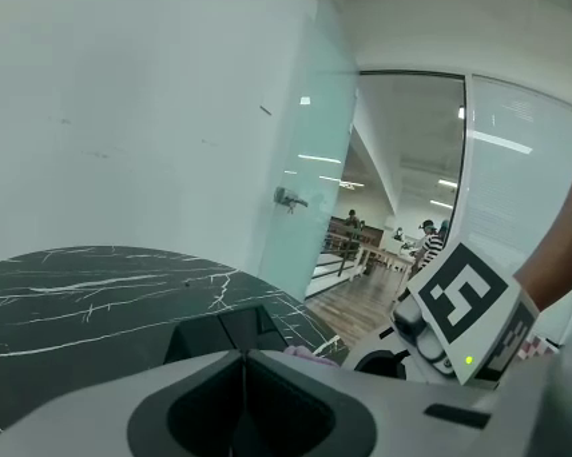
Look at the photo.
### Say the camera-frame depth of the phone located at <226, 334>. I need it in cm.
17.8 cm

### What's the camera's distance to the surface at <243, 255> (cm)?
104.6 cm

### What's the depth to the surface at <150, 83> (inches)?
19.8 in

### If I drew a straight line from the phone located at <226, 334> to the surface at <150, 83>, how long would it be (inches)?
30.5 in

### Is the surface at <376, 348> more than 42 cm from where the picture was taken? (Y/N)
N

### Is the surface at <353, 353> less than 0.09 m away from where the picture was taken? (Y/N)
N

